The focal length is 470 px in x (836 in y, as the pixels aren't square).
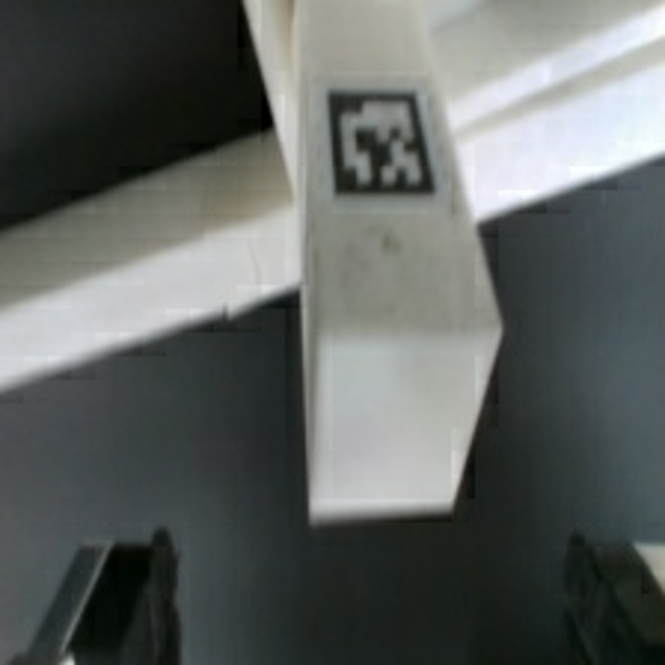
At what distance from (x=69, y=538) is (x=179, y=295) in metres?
0.192

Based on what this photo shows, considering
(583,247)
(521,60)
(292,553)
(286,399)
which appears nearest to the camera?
(521,60)

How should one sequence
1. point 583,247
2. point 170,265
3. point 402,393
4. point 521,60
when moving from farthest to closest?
point 583,247, point 170,265, point 521,60, point 402,393

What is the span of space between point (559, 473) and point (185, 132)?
0.776 ft

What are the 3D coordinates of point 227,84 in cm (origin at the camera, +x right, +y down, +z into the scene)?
(-4.0, -5.0, 17.2)

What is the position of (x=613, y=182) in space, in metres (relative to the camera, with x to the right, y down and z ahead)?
(0.114, -0.034, 0.194)

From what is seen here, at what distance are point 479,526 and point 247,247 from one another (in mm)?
208

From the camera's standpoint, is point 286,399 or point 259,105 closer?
point 259,105

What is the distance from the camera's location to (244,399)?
0.248m

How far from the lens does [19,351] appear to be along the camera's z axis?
0.183 m

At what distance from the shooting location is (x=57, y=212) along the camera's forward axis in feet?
0.635

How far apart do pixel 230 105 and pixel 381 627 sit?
274 millimetres

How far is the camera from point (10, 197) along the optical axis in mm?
191

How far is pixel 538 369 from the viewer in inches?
9.54

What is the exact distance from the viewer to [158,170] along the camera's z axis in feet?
0.613

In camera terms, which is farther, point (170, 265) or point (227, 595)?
point (227, 595)

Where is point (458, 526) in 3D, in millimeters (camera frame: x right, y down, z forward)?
(79, 73, 307)

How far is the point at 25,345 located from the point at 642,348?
0.923ft

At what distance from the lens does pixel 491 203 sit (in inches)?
6.29

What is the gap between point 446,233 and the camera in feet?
0.280

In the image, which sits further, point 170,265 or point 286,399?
point 286,399

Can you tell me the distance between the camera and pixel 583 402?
25.5 centimetres

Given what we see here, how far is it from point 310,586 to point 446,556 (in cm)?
9.7
